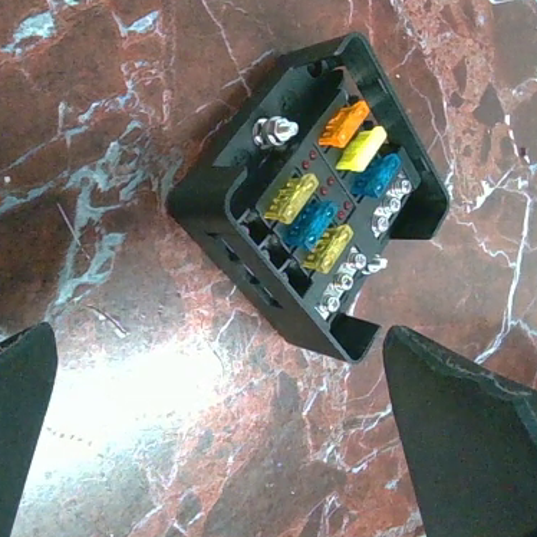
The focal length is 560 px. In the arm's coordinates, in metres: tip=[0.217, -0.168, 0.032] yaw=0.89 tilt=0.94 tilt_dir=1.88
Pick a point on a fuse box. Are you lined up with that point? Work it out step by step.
Fuse box: at (320, 175)
Spot straight below the gripper: (125, 306)
Offset right in the picture ≈ 0.063 m
Offset up in the picture ≈ 0.042 m
Picture right, in the arm's axes = (cos(yaw), sin(yaw)) = (cos(0.89), sin(0.89)) = (0.629, 0.777)
Picture up, in the arm's axes = (-sin(yaw), cos(yaw)) = (-0.777, 0.629)
Move = offset right * picture right + offset up * picture up = 0.063 * (0.629, 0.777) + 0.042 * (-0.777, 0.629) = (0.007, 0.075) m
New position = tip + move = (0.217, -0.168) + (0.007, 0.075) = (0.224, -0.093) m
Distance to move = sqrt(0.007^2 + 0.075^2) = 0.075 m
Lined up (within 0.02 m)? 0.075 >= 0.02, so no
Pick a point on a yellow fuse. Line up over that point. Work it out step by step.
Yellow fuse: at (297, 191)
Spot straight below the gripper: (125, 306)
Offset right in the picture ≈ 0.045 m
Offset up in the picture ≈ 0.037 m
Picture right, in the arm's axes = (cos(yaw), sin(yaw)) = (cos(0.89), sin(0.89)) = (0.629, 0.777)
Picture up, in the arm's axes = (-sin(yaw), cos(yaw)) = (-0.777, 0.629)
Move = offset right * picture right + offset up * picture up = 0.045 * (0.629, 0.777) + 0.037 * (-0.777, 0.629) = (0.000, 0.058) m
New position = tip + move = (0.217, -0.168) + (0.000, 0.058) = (0.217, -0.110) m
Distance to move = sqrt(0.000^2 + 0.058^2) = 0.058 m
Lined up before the move (within 0.02 m)? 0.058 >= 0.02, so no
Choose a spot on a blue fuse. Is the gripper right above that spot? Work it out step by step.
Blue fuse: at (316, 216)
Spot straight below the gripper: (125, 306)
Offset right in the picture ≈ 0.054 m
Offset up in the picture ≈ 0.028 m
Picture right, in the arm's axes = (cos(yaw), sin(yaw)) = (cos(0.89), sin(0.89)) = (0.629, 0.777)
Picture up, in the arm's axes = (-sin(yaw), cos(yaw)) = (-0.777, 0.629)
Move = offset right * picture right + offset up * picture up = 0.054 * (0.629, 0.777) + 0.028 * (-0.777, 0.629) = (0.012, 0.060) m
New position = tip + move = (0.217, -0.168) + (0.012, 0.060) = (0.229, -0.108) m
Distance to move = sqrt(0.012^2 + 0.060^2) = 0.061 m
Lined up (within 0.02 m)? 0.061 >= 0.02, so no
